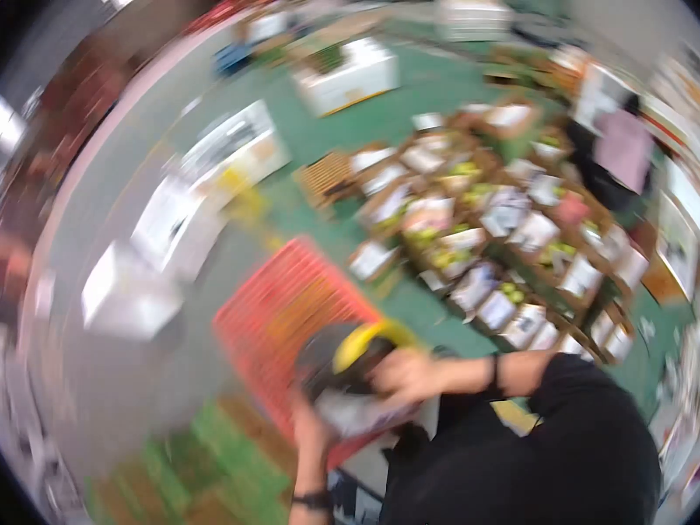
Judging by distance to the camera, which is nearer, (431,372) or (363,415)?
(431,372)

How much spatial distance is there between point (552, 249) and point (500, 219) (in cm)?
25.9

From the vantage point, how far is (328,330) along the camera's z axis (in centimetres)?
67.4

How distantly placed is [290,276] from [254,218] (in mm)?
931

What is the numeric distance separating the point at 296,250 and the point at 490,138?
87.4cm

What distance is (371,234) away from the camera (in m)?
1.099

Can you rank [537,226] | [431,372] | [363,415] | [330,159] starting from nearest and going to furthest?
[431,372] < [363,415] < [537,226] < [330,159]

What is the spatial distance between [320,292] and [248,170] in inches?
45.25

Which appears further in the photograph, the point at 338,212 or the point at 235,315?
the point at 338,212

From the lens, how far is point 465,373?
34.5 cm

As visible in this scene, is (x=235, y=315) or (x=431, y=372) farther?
(x=235, y=315)

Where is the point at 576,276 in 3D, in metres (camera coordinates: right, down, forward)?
(0.882, 0.055, 0.777)

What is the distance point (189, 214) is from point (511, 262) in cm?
162.9

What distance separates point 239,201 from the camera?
1527 mm

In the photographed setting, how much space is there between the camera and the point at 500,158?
0.922 meters

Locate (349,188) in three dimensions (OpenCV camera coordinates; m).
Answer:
(-0.003, -0.372, 1.323)

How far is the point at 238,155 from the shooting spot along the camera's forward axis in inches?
54.98

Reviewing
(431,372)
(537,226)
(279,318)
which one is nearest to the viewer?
(431,372)

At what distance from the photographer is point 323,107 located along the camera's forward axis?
169.1cm

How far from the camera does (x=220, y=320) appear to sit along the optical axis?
2.534 ft

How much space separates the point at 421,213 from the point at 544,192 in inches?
22.09

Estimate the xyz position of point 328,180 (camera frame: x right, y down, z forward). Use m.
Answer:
(-0.111, -0.409, 1.299)

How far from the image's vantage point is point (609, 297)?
3.072ft
